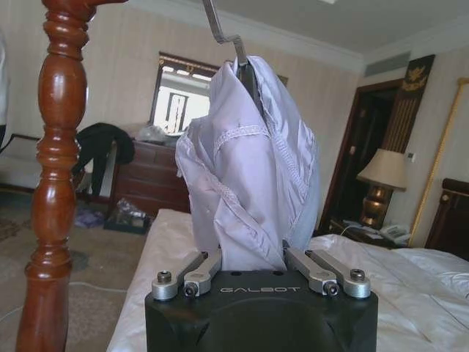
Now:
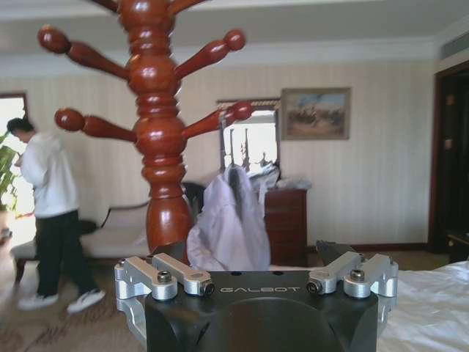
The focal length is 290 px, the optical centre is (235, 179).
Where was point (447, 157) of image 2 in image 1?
[349, 161]
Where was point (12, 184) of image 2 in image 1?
out of view
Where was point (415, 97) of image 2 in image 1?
[337, 103]
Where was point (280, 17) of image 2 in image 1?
out of view
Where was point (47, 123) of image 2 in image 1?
out of view
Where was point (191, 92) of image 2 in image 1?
[134, 34]
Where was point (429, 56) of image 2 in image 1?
[356, 71]
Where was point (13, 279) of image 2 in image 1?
out of view
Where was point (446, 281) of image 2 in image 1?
[313, 245]
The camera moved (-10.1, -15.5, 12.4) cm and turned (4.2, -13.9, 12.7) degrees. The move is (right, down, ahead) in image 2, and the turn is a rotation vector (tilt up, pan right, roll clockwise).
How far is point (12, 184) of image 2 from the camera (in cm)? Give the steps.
In image 1: out of view, so can't triangulate
Depth by eye ≈ 471.6 cm
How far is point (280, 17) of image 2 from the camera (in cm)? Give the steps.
In image 1: out of view, so can't triangulate
Depth by eye ≈ 265.2 cm
